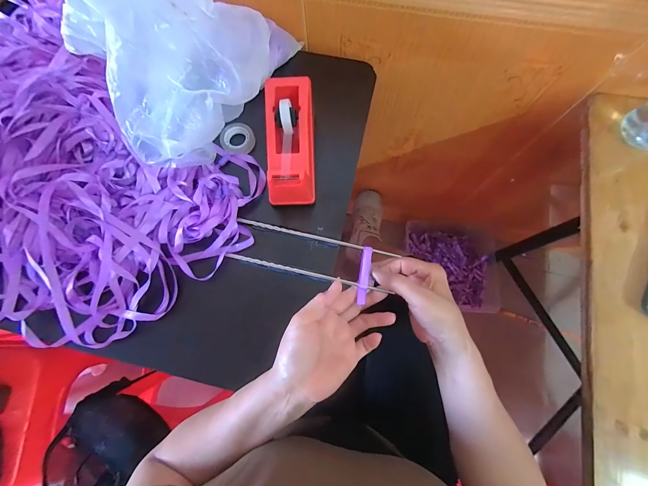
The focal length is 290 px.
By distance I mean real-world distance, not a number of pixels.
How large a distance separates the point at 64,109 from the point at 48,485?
0.752 m

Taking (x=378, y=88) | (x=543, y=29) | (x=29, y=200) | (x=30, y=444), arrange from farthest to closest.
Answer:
1. (x=30, y=444)
2. (x=378, y=88)
3. (x=543, y=29)
4. (x=29, y=200)

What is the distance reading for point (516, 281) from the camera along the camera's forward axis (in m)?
0.974

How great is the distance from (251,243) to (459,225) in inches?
36.75

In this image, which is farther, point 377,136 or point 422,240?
point 422,240

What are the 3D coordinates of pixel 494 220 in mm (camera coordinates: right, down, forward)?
(609, -78, 1037)

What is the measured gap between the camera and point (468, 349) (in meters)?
0.319

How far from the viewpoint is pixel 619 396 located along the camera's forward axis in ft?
1.132

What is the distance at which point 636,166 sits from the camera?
1.399ft

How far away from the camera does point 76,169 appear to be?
356 millimetres

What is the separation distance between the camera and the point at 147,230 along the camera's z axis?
0.367 meters

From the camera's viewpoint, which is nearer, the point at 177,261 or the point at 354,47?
the point at 177,261

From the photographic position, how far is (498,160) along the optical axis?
666mm

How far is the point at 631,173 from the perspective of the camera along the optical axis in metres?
0.426

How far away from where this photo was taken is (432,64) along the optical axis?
18.60 inches

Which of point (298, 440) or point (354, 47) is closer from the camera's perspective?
point (298, 440)

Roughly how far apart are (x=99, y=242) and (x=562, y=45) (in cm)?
66.5

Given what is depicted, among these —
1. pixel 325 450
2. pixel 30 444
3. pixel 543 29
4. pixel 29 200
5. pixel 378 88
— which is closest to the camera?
pixel 325 450

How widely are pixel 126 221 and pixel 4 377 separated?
0.637m

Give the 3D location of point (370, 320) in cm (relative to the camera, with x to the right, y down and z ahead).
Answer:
(5.6, 9.3, 35.1)

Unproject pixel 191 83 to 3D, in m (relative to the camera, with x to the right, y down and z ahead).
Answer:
(-0.140, -0.169, 0.309)

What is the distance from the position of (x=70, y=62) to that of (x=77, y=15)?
0.401 feet

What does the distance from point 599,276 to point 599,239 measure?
0.051m
